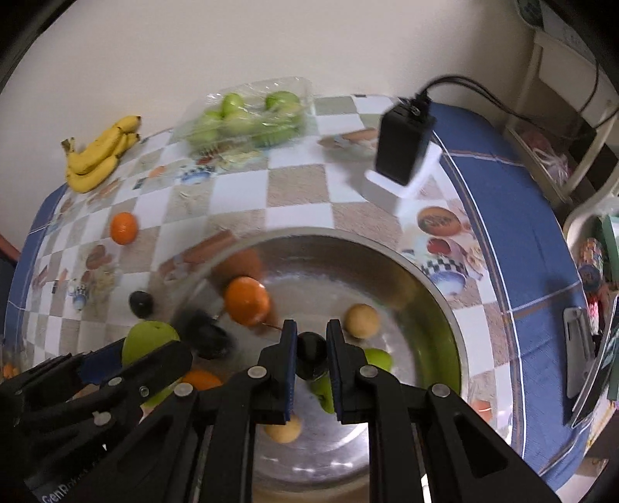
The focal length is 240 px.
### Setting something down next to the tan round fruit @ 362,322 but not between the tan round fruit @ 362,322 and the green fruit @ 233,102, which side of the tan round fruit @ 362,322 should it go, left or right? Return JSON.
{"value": "right"}

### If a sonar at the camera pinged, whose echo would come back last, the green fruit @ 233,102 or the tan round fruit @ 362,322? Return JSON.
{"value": "the green fruit"}

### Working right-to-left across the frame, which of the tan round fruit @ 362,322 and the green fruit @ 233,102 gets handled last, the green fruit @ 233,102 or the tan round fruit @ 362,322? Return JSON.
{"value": "the green fruit"}

